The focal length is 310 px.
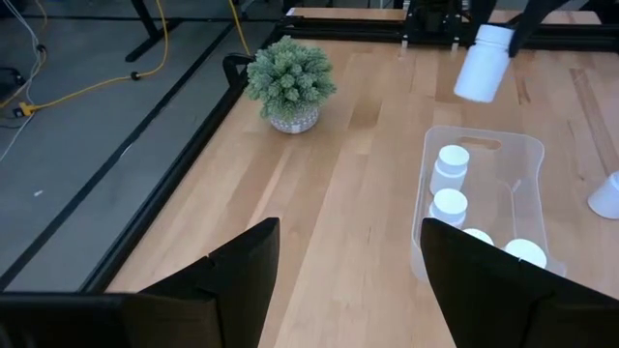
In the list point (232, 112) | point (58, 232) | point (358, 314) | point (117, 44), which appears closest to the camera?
point (358, 314)

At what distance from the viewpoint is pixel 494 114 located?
0.55 meters

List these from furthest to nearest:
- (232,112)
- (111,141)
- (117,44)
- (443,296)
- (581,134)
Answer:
(117,44), (111,141), (232,112), (581,134), (443,296)

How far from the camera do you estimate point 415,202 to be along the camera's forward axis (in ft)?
1.49

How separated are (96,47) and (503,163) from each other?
12.932ft

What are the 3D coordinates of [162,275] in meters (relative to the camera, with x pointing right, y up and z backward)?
(-0.202, -0.135, -0.421)

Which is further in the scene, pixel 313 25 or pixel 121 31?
pixel 121 31

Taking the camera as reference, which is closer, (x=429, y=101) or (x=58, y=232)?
(x=429, y=101)

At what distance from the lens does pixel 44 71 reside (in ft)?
9.71

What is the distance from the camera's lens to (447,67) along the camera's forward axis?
2.185 ft

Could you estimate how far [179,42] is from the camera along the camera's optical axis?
308.5 centimetres

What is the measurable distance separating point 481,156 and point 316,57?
30.9cm

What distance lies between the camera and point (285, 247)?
429 millimetres

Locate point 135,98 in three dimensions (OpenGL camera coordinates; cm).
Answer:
(-141.4, 63.0, -248.9)

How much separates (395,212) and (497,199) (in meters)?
0.15

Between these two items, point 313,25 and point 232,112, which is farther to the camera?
point 313,25

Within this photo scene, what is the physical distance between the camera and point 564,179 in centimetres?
45.1

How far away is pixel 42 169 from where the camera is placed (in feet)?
6.64

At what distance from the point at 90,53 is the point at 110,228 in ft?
7.96

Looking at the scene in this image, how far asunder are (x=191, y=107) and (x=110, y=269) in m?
2.08

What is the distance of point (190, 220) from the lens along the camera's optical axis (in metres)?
0.48

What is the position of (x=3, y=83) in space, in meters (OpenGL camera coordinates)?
(-2.711, 0.817, -2.721)

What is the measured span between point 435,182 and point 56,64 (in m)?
3.89
